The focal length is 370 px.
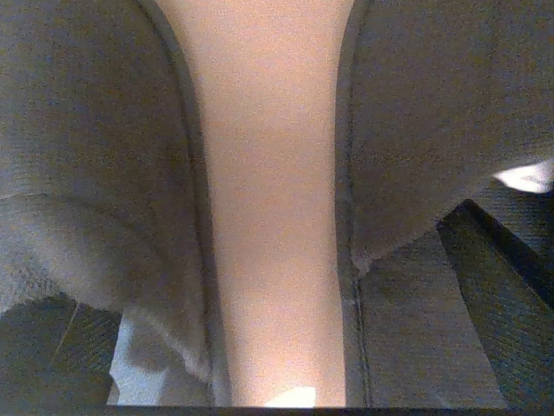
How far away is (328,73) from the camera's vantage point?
137 millimetres

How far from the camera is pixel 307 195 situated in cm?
14.5

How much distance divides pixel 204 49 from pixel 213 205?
0.187 ft

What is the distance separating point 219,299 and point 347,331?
50 millimetres

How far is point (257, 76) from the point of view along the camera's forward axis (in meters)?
0.137

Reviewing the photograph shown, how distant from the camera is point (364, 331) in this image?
133mm

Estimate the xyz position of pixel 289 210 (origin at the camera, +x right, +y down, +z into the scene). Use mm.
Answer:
(5, 1, 145)

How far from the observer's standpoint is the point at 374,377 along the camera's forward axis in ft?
0.426

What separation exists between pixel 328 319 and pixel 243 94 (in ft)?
0.304

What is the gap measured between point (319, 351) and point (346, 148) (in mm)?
79

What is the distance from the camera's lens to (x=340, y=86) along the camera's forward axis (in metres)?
0.136

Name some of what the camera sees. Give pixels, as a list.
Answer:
- slippers (36, 144)

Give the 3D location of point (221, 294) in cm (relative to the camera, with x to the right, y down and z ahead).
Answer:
(-2.2, 3.4, 14.3)

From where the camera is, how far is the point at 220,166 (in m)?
0.142

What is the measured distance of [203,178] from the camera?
0.140m
